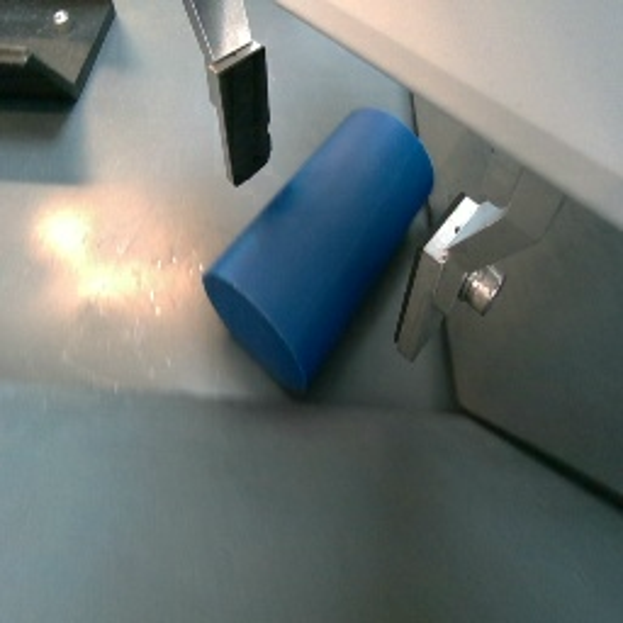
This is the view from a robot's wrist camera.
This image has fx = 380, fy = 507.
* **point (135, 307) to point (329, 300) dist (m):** 0.091
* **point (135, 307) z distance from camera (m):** 0.171
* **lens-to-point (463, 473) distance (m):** 0.111
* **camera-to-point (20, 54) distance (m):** 0.185
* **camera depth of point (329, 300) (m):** 0.140
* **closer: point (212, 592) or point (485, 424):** point (212, 592)
